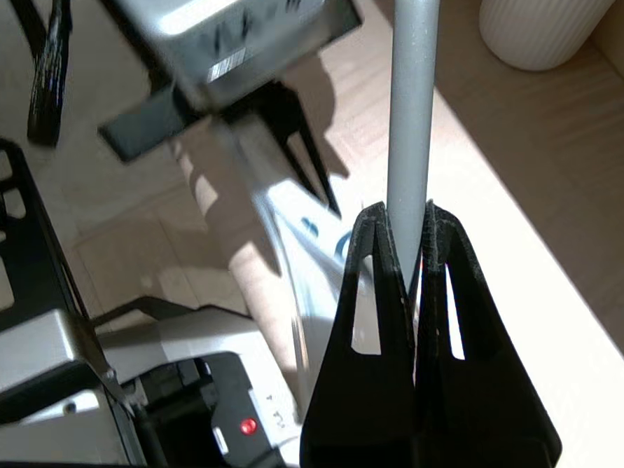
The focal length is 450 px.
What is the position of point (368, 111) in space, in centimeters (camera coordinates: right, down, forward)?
(4.6, -9.9, 36.0)

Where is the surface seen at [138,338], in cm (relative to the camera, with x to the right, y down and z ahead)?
(-30.1, 18.3, 83.9)

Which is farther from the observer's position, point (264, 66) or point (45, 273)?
point (45, 273)

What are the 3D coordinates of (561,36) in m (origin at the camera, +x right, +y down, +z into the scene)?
(0.187, -0.149, 0.317)

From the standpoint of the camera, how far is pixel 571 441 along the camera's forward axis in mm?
277

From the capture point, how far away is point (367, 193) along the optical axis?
0.340 metres

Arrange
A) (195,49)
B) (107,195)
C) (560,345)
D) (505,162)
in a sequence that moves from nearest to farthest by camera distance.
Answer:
(195,49)
(560,345)
(505,162)
(107,195)

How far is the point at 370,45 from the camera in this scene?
0.377 metres

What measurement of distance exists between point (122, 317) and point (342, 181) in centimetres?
68.5

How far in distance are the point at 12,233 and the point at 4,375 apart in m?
0.144

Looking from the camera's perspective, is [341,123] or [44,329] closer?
[341,123]

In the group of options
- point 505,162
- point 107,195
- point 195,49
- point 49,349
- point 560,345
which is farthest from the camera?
point 107,195

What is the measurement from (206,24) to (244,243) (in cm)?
25.2

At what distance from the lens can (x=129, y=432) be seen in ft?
1.533

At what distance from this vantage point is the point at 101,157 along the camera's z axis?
48.76 inches

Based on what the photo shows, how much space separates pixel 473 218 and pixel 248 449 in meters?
0.617

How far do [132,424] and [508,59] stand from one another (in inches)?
19.87

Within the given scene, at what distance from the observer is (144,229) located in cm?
117.1

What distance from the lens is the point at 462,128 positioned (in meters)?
0.350

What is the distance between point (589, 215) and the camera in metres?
0.321

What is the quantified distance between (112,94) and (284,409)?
0.979 meters

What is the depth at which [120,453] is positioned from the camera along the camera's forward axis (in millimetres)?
438

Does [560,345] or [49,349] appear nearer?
[560,345]
